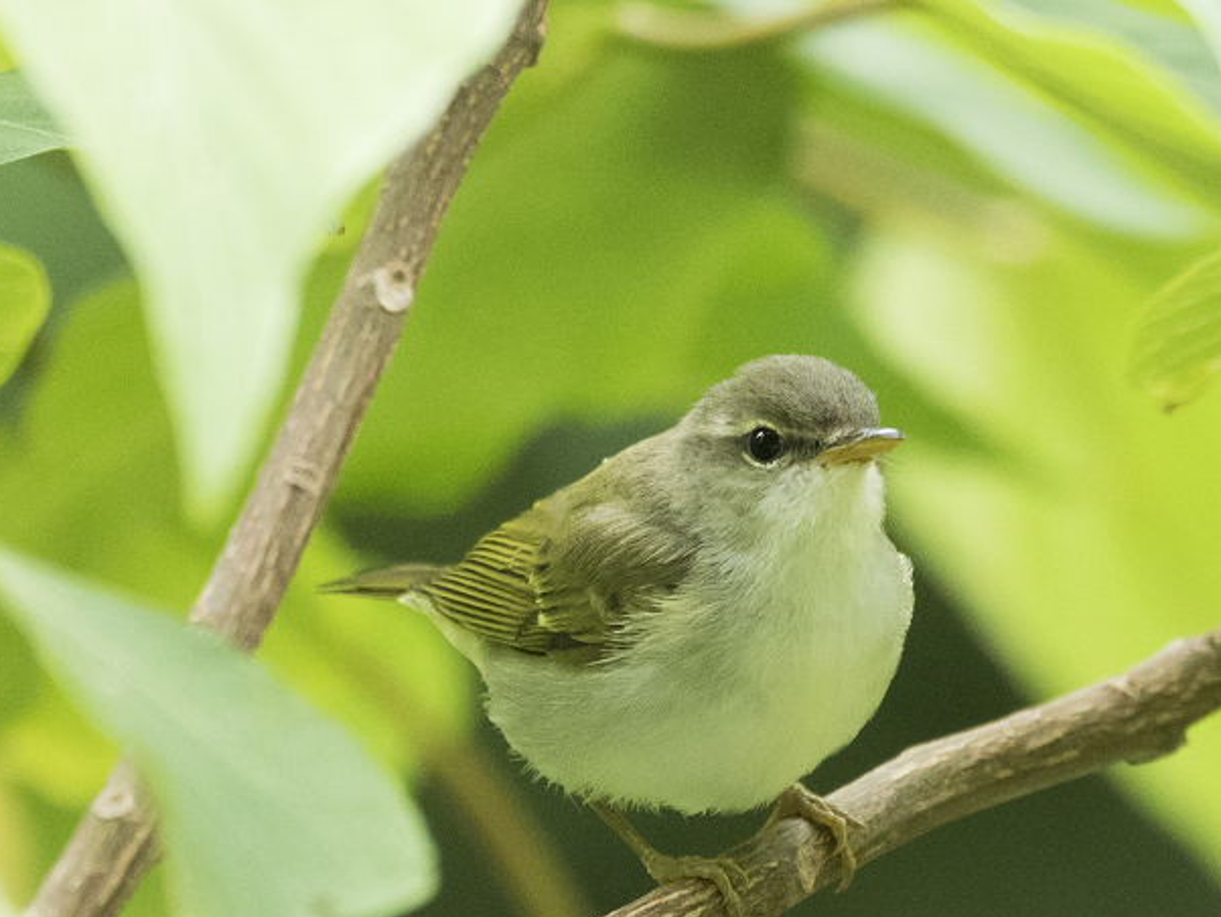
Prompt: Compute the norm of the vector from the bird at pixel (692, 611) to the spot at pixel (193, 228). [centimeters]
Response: 14.1 centimeters

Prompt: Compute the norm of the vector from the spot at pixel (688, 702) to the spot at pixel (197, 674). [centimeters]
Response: 10.4 centimeters

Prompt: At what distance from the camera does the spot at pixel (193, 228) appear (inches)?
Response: 6.2 inches

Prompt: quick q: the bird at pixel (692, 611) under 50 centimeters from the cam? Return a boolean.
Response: True

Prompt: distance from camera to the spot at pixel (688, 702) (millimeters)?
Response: 284 millimeters

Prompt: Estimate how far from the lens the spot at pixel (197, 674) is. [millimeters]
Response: 187 millimeters

